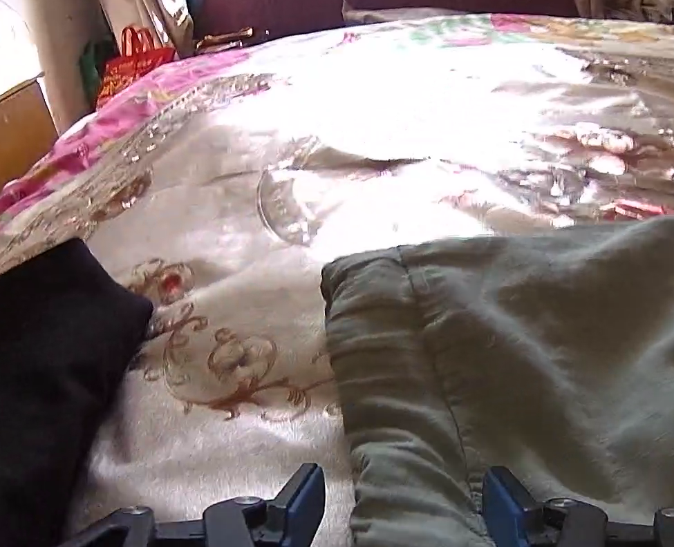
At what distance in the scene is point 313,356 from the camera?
243 mm

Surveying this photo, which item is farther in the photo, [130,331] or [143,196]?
[143,196]

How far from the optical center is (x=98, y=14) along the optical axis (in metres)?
2.187

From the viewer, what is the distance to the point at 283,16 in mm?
2023

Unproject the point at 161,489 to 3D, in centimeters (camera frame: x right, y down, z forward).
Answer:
(-7.6, 8.7, 19.5)

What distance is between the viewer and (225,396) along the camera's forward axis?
24.0 centimetres

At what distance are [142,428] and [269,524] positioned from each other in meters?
0.159

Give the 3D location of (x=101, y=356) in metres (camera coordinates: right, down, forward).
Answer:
(-0.128, 0.040, 0.255)

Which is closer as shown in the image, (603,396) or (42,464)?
(603,396)

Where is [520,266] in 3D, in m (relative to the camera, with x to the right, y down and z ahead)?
(0.080, -0.005, 0.216)

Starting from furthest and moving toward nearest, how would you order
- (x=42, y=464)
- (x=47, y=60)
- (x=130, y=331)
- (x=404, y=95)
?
(x=47, y=60) > (x=404, y=95) > (x=130, y=331) > (x=42, y=464)

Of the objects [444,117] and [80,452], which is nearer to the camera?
[80,452]

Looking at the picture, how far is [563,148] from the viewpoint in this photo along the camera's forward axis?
16.01 inches

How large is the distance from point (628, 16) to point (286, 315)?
221.4 centimetres

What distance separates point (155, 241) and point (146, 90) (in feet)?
2.579

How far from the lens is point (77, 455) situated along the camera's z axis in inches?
8.48

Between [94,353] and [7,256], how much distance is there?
316 millimetres

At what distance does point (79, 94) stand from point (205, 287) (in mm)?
2366

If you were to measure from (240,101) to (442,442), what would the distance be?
58.1 centimetres

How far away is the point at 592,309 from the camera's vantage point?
0.640ft

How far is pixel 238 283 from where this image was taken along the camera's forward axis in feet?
0.986

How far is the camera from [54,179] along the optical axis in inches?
27.26

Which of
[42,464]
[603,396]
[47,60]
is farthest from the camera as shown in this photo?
[47,60]
